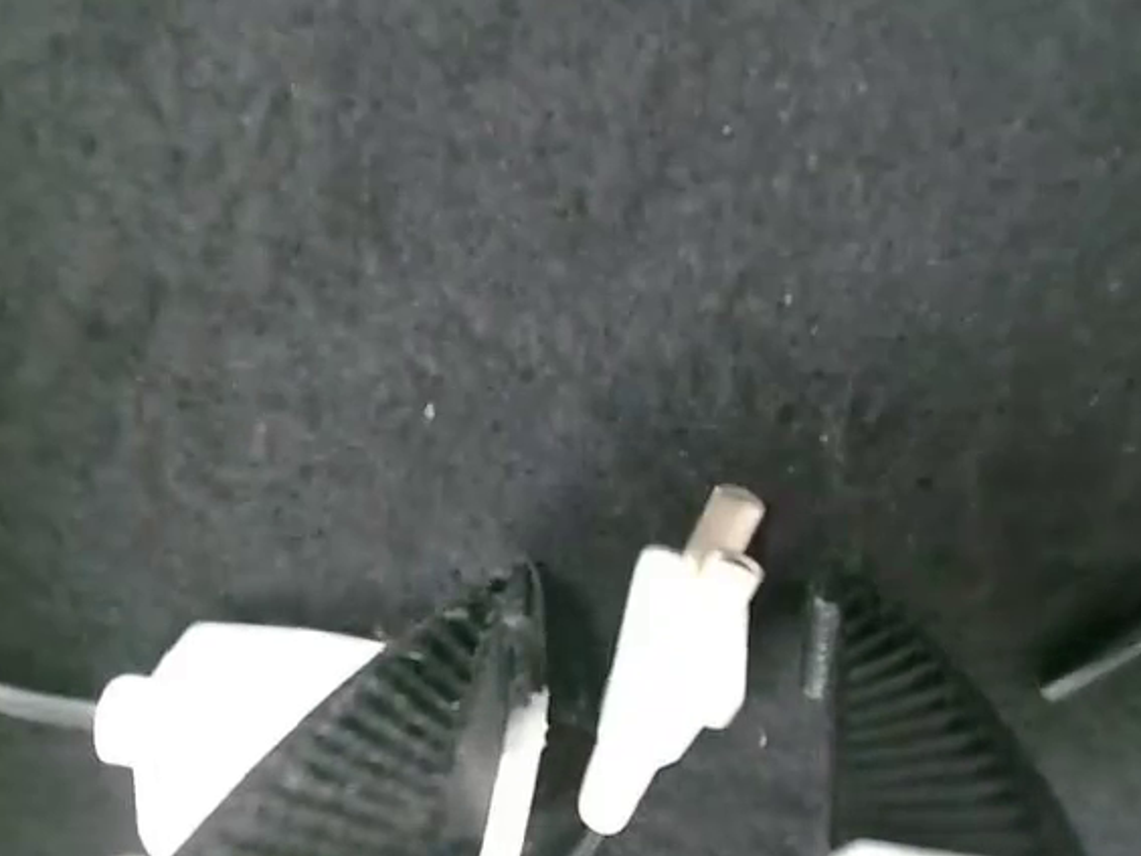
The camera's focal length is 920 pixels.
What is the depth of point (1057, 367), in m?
0.103
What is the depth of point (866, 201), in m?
0.096
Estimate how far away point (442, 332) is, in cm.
10.5
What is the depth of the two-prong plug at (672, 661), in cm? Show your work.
Actual size ≈ 1.6 cm
Opposite edges: (616, 648), (746, 680)
Apparent size = sqrt((746 - 616)^2 + (680 - 648)^2) = 134 px
Depth = focal length * actual size / apparent size = 920 * 1.6 / 134 = 11.0 cm
